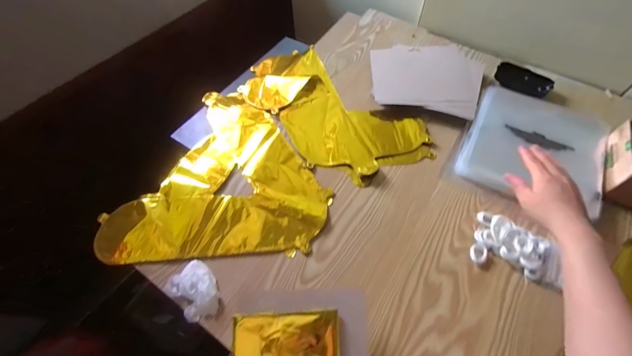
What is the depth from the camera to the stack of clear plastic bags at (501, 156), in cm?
54.2
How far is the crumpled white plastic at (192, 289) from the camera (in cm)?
42.7
